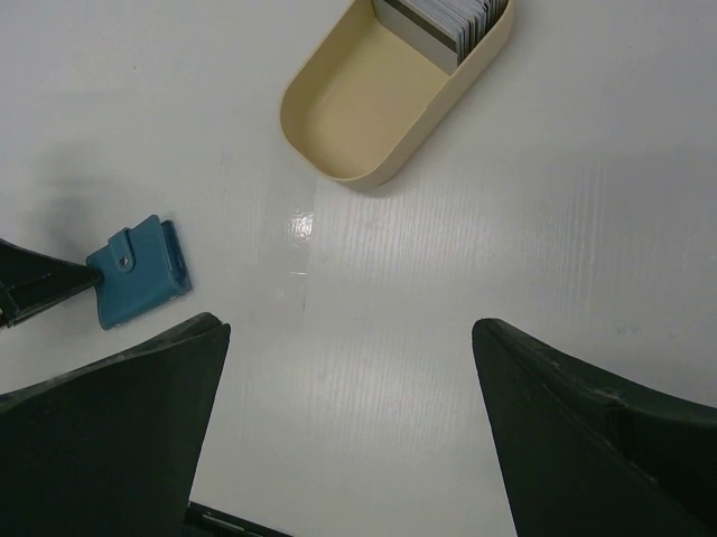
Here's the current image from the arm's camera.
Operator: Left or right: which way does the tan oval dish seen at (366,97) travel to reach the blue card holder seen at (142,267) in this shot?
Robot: left
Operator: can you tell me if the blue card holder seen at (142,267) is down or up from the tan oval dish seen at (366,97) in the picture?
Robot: down
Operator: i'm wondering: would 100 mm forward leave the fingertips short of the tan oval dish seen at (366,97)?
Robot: yes
